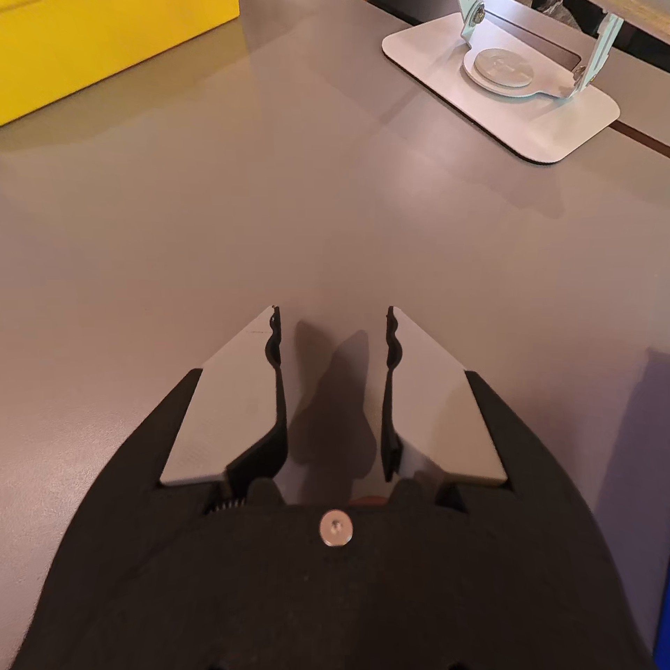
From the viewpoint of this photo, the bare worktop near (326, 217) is 20.6 cm away.
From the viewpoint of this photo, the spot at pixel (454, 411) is 7.7 cm away.
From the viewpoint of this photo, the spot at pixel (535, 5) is 155.2 cm away.
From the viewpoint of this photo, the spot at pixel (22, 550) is 12.0 cm away.
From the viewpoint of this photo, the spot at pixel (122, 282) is 17.1 cm away.
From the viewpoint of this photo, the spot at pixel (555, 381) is 17.5 cm away.
